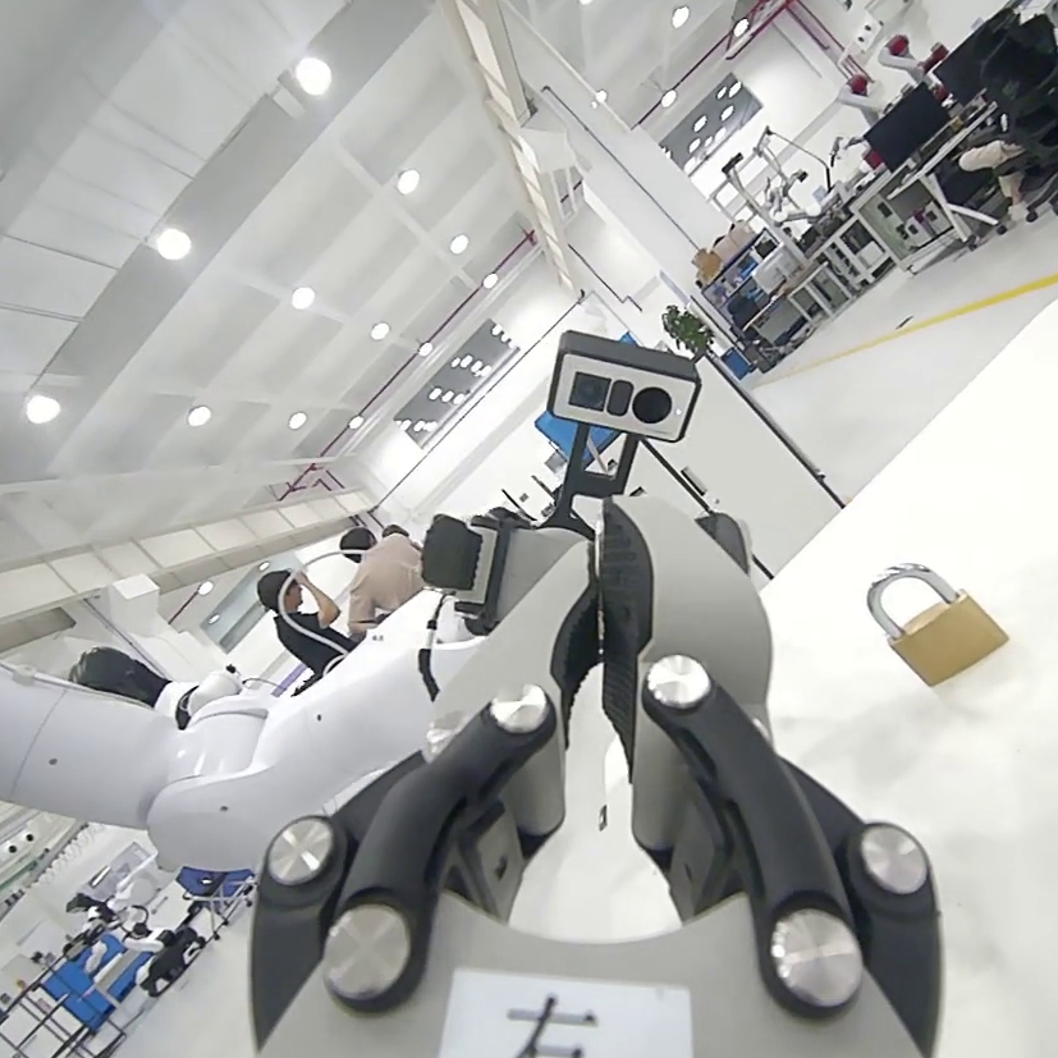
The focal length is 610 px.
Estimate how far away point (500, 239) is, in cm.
605.0
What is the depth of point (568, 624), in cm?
10.6
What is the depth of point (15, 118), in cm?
220.4
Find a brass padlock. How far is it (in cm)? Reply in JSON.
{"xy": [951, 636], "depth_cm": 29.6}
